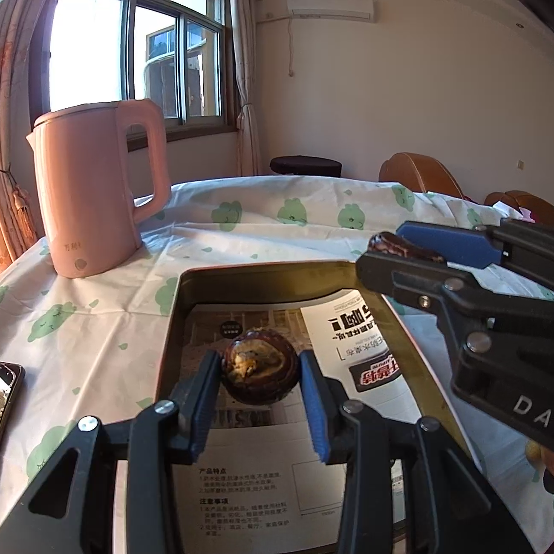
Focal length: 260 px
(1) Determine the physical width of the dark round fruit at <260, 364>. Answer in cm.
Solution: 3.4
